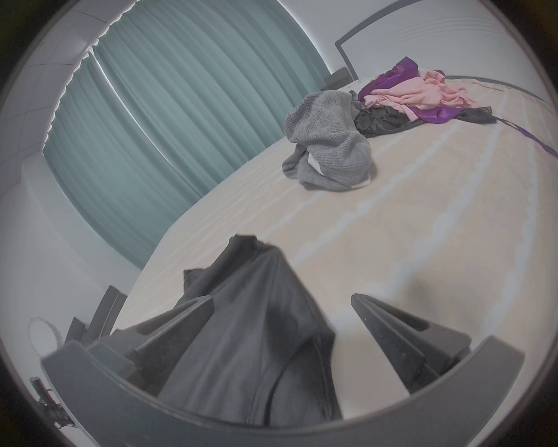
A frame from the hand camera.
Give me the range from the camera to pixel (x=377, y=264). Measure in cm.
Looks like 10.3cm.
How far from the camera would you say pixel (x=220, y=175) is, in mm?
Its depth is about 1337mm.
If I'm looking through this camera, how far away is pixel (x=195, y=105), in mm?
Estimated at 963mm.
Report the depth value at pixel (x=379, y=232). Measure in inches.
Approximately 4.7in.
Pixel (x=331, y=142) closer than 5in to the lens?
no
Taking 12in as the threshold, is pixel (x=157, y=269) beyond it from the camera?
yes
